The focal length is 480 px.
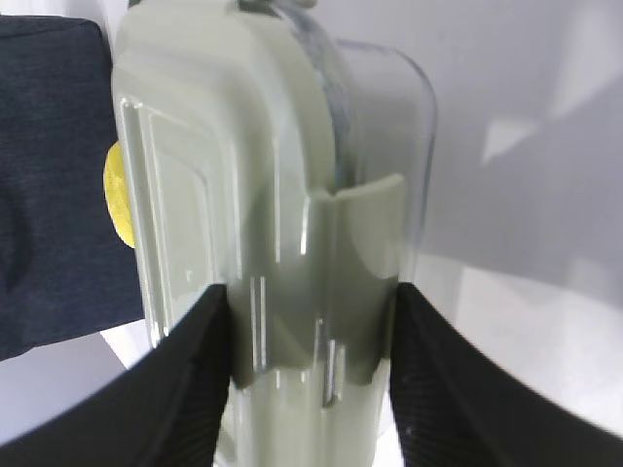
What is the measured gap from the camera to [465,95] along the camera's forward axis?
0.385 ft

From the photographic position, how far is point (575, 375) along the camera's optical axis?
113 millimetres

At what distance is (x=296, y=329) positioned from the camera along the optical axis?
100 millimetres

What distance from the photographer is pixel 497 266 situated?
0.122 m

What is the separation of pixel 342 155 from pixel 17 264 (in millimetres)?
303

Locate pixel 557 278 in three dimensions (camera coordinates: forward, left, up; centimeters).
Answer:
(11.0, -5.6, -1.4)

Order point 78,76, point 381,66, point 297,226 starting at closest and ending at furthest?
point 297,226 < point 381,66 < point 78,76

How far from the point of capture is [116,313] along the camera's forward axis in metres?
0.379

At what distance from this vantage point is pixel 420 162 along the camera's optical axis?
5.25 inches

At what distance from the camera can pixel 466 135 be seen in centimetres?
12.0

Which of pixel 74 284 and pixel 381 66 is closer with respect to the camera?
pixel 381 66

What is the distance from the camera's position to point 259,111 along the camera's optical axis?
0.092m

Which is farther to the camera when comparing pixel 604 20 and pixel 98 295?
pixel 98 295

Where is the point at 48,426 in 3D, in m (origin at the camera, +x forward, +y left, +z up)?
(0.065, 0.036, -0.028)

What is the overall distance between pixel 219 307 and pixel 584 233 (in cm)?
8.0

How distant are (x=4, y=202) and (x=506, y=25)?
0.314 m

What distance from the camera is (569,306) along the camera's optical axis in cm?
11.0

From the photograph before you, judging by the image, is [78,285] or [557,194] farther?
[78,285]

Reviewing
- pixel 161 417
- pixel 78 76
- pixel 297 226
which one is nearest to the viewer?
pixel 161 417

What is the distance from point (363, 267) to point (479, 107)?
0.165 feet

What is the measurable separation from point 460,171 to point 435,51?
1.22 inches

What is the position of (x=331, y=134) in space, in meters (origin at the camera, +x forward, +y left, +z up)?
(0.090, -0.003, 0.015)

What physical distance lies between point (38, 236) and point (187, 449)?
0.979 feet
